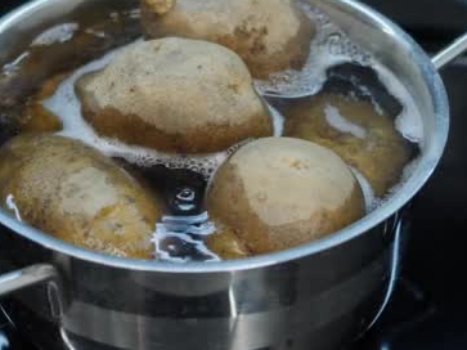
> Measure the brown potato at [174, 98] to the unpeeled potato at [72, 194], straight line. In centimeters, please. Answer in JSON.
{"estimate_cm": 6.6}
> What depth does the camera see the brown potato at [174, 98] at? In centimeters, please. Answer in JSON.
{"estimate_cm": 55.2}
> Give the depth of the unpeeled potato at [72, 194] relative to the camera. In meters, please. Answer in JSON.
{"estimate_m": 0.515}
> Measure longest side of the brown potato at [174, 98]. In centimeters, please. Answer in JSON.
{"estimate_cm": 8.0}
